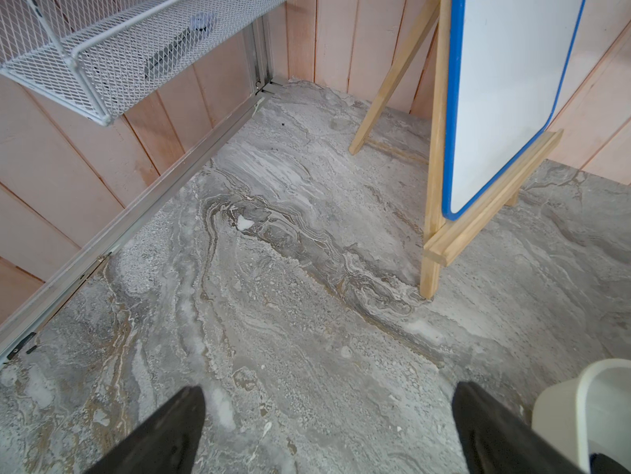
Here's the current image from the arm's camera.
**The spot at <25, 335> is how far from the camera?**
10.1 inches.

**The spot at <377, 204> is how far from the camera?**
13.2 inches.

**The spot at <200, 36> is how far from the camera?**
10.6 inches.

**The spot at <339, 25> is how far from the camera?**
16.5 inches.

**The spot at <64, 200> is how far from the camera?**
12.3 inches.

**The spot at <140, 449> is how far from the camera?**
2.6 inches.

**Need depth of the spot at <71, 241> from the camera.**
13.0 inches.

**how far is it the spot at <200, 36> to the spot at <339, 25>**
9.6 inches.

